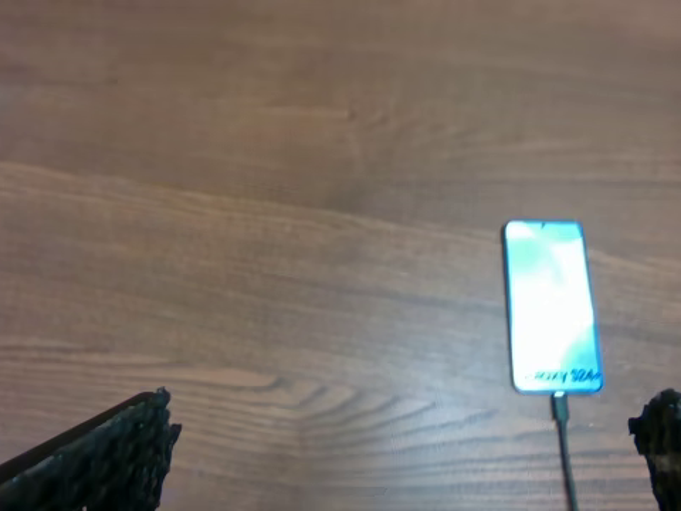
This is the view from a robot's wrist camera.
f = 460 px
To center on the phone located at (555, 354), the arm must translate right.
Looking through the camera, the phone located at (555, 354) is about 0.397m away.
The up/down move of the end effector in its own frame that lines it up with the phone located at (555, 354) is 0.178m down.
